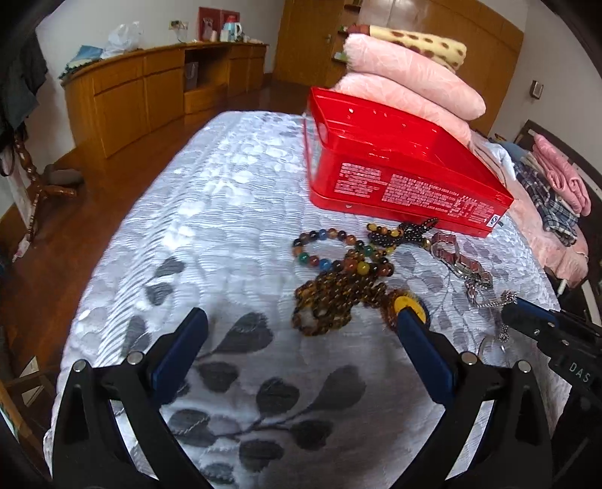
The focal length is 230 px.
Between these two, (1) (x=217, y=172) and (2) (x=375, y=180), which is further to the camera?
(1) (x=217, y=172)

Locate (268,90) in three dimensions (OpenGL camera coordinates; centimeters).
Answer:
(-42.8, 196.7, -241.1)

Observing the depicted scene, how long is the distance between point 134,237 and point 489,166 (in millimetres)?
1104

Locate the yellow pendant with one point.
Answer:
(408,302)

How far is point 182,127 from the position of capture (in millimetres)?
1319

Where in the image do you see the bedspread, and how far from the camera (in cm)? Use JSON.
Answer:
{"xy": [211, 196], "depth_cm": 19.0}

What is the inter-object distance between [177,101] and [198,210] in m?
1.72

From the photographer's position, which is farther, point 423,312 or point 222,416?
point 423,312

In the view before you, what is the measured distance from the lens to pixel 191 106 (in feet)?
4.63

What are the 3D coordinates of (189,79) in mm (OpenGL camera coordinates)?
(-880, 1305, -1288)

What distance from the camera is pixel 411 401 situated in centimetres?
10.4

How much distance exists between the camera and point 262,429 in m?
0.09

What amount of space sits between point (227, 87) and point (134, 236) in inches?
88.65

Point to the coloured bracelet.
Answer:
(327,248)

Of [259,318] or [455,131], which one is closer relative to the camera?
[259,318]

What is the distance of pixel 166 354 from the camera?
0.219 ft

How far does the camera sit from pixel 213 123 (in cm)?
30.7

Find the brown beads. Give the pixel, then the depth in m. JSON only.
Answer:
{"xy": [331, 296], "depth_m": 0.132}

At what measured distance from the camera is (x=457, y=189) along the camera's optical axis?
18.1 centimetres

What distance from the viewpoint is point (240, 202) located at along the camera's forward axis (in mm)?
190

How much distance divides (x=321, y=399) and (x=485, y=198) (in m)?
0.24
